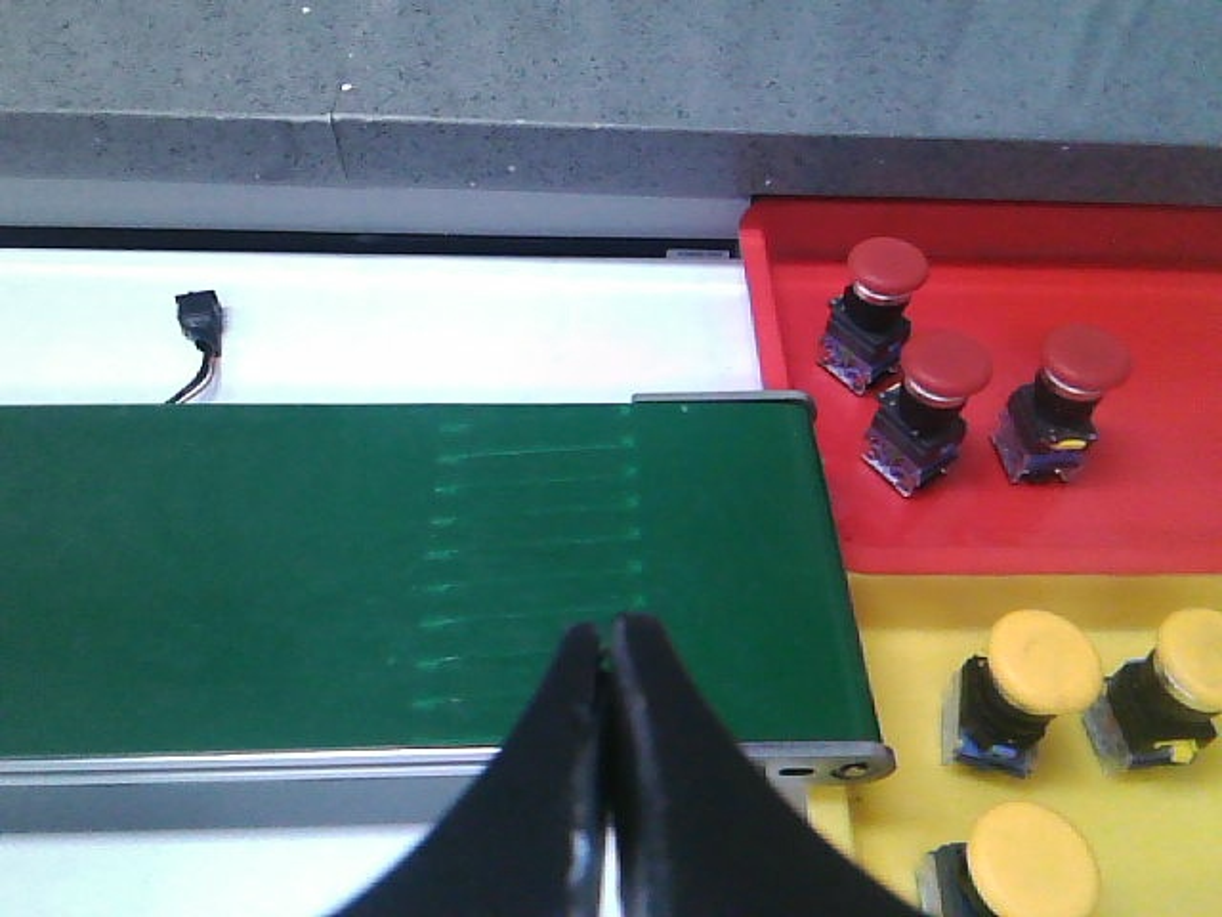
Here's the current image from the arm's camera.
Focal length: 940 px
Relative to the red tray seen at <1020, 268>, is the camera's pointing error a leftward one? yes
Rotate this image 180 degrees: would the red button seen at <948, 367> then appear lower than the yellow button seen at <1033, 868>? yes
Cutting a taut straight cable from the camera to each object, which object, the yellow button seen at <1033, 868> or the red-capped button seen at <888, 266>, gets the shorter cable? the yellow button
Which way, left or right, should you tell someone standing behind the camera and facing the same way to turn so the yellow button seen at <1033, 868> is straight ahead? right
